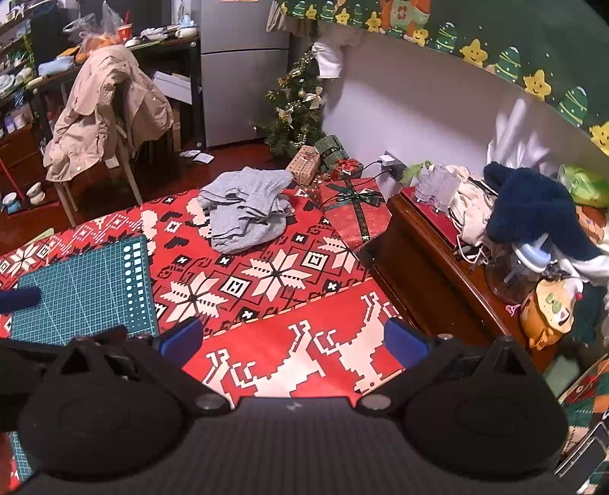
(1) quick q: the surface at (107,254) under 8 inches from the cam? Answer yes or no.
Solution: No
(2) quick q: the beige coat at (103,110) under 10 inches from the cam? Answer yes or no.
Solution: No
(3) quick q: the surface at (178,251) under 9.3 inches from the cam? Answer yes or no.
Solution: No
(4) quick q: the red patterned cloth at (267,274) under 8.7 inches from the cam? Answer yes or no.
Solution: No
(5) quick q: the green cutting mat at (88,289) under 29 inches from the cam? Answer yes or no.
Solution: Yes
